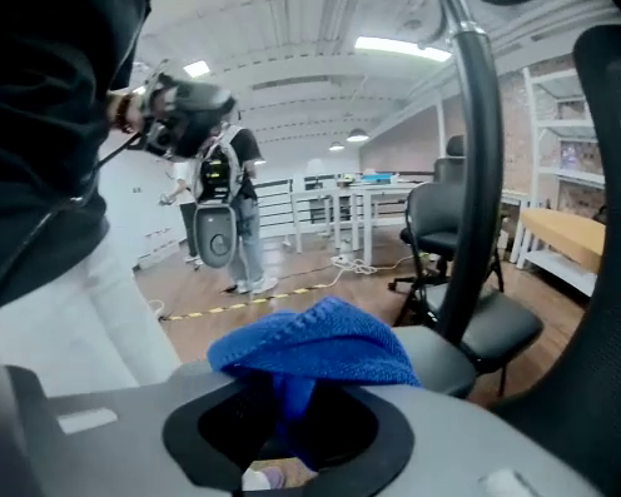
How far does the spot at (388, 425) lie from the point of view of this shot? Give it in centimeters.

Around 4.5cm.

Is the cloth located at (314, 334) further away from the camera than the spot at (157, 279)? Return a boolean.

False

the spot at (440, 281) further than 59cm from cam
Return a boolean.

True

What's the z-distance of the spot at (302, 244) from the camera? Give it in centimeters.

Close to 272.5cm.

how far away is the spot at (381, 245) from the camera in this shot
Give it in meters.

That's 2.370m.

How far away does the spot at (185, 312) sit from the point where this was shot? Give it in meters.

Approximately 1.319m.

